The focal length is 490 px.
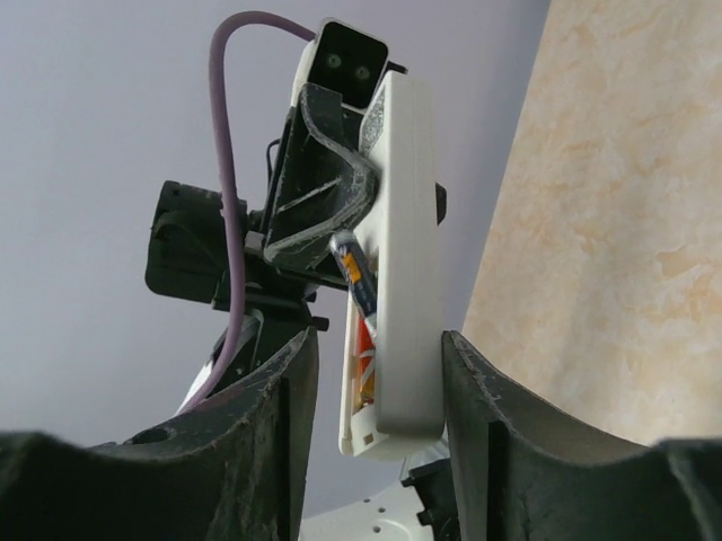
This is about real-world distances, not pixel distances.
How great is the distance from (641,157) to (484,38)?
0.371 m

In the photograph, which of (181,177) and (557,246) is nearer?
(557,246)

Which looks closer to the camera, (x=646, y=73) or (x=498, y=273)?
(x=646, y=73)

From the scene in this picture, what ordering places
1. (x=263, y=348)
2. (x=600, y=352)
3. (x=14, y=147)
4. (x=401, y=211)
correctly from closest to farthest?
(x=401, y=211)
(x=263, y=348)
(x=600, y=352)
(x=14, y=147)

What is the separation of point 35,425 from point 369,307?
0.658 m

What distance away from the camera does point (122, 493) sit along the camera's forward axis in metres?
0.048

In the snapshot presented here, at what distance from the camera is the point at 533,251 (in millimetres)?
628

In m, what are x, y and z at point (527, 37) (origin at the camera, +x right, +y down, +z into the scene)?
(0.272, -0.380, 0.777)

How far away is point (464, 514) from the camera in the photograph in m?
0.112

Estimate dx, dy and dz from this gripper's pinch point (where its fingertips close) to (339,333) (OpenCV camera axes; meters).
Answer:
(-0.038, 0.073, 0.588)

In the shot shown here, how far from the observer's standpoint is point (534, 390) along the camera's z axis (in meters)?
0.564

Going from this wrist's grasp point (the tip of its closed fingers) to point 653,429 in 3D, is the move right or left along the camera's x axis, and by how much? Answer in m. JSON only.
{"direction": "right", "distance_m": 0.252}

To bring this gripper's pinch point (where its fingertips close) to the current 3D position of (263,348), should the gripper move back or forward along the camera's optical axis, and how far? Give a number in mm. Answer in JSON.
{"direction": "forward", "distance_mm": 179}

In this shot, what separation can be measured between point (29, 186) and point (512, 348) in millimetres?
625

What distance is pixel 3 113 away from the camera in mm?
591

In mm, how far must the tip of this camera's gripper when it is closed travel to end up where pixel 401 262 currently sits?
25

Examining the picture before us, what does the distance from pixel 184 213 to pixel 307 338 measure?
0.193 meters

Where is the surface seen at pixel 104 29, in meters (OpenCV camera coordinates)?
(-0.310, -0.292, 0.609)

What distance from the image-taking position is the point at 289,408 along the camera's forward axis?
10.9 cm

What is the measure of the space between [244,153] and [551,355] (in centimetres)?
47.1

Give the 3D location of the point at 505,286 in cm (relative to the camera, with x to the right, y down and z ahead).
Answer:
(20.1, 2.3, 66.3)

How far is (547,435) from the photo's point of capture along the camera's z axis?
72mm

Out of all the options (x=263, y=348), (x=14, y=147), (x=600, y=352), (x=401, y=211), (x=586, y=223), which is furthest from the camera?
(x=14, y=147)

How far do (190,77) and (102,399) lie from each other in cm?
43.3

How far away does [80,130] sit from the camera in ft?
2.015

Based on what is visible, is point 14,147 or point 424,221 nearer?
point 424,221

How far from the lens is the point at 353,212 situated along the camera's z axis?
0.585 feet
